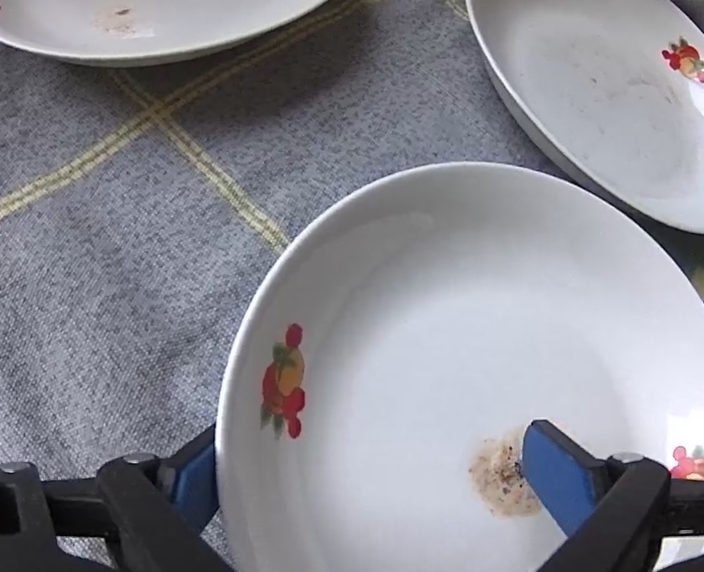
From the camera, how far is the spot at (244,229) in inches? Looks like 7.4 inches.
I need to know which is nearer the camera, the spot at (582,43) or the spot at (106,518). I'd say the spot at (106,518).
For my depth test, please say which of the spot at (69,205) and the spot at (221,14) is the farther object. The farther one is the spot at (221,14).
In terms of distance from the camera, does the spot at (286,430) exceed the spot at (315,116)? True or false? False.
